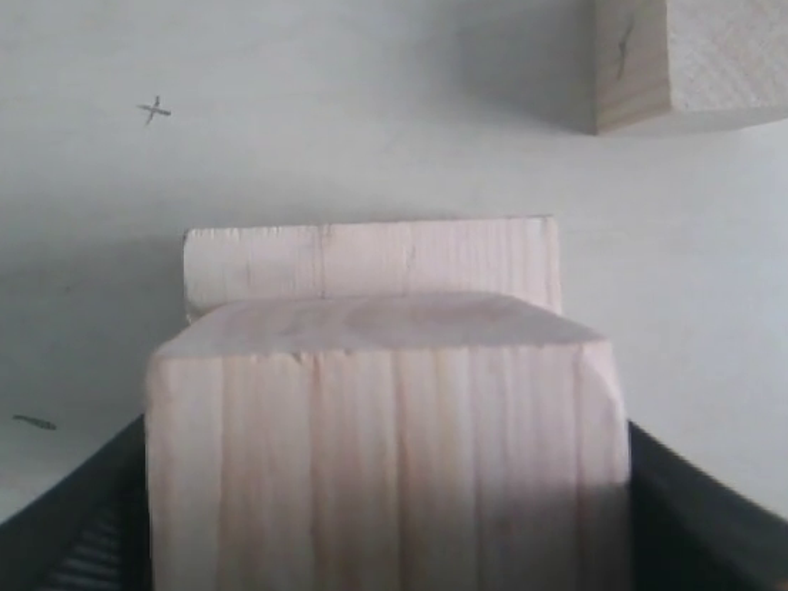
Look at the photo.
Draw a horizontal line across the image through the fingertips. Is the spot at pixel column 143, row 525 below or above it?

Below.

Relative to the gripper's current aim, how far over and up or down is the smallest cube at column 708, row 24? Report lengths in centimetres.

Right by 8.6 cm / up by 6.6 cm.

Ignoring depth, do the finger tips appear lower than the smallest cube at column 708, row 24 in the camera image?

Yes.

